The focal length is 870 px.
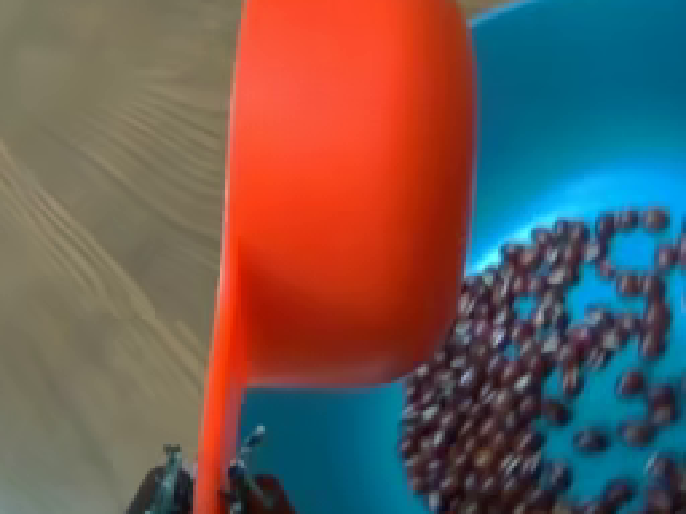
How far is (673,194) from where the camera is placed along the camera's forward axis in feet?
0.843

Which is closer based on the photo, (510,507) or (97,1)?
(510,507)

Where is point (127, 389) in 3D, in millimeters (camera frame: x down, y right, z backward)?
(68, -112, -445)

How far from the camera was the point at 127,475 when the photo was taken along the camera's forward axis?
412 millimetres

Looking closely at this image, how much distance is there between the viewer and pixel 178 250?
0.481 m

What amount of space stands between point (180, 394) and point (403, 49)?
340mm

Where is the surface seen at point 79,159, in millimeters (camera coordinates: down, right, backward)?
(-72, -196, -626)

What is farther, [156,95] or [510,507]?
[156,95]

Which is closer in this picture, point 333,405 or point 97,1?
point 333,405

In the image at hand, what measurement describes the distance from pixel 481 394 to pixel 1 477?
12.82 inches

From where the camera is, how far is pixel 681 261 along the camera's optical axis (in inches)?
9.68

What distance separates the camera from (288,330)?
103 millimetres

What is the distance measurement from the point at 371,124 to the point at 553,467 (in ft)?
0.542

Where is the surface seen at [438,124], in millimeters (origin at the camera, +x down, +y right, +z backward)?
(-15, 11, -101)

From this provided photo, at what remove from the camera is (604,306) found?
0.831ft

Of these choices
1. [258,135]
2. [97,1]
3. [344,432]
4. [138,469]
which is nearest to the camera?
[258,135]

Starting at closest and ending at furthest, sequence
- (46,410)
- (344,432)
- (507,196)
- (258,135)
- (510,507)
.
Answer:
(258,135), (510,507), (344,432), (507,196), (46,410)

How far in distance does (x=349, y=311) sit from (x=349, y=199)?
1.3 cm

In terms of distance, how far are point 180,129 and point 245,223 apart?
1.551 ft

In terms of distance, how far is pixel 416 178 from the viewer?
99 mm

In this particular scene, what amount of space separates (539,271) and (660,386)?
2.07 inches

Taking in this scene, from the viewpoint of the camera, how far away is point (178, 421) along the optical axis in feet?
1.340

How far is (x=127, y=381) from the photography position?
1.475 ft
